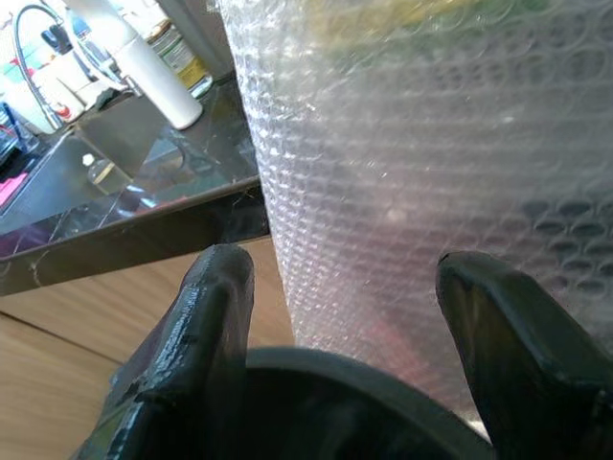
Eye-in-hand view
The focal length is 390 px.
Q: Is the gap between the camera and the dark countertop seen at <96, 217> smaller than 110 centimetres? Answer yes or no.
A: Yes.
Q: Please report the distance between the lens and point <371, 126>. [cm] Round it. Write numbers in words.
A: Twelve centimetres.
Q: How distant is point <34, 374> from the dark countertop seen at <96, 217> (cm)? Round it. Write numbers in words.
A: Fifty-seven centimetres.
